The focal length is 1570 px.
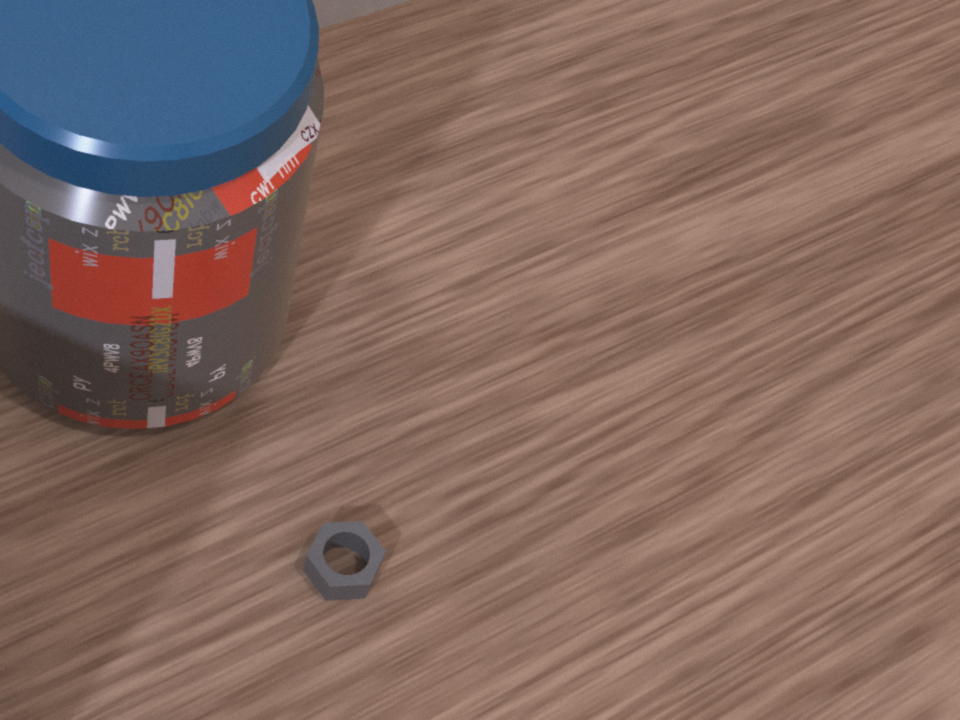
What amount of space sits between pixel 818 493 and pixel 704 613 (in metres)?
0.05

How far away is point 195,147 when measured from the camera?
29.4 cm

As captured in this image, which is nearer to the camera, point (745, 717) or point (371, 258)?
point (745, 717)

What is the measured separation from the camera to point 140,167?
0.961ft

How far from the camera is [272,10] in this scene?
314 mm

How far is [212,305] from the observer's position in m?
0.34

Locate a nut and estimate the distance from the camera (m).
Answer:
(354, 541), 0.369 m

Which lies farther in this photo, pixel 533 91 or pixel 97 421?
pixel 533 91

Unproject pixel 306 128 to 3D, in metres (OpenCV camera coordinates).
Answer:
(-0.036, -0.048, 0.323)

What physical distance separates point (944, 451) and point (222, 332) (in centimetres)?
19.8

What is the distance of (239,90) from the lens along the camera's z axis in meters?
0.30

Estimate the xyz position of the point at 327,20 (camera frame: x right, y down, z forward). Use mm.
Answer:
(-96, -214, 989)

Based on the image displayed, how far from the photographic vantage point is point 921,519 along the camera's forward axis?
409 mm

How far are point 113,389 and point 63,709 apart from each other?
0.233 feet

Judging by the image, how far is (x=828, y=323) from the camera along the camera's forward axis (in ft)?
1.43

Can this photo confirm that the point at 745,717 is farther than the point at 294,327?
No

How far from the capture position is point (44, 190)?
302 mm

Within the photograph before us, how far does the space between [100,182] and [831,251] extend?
9.09 inches
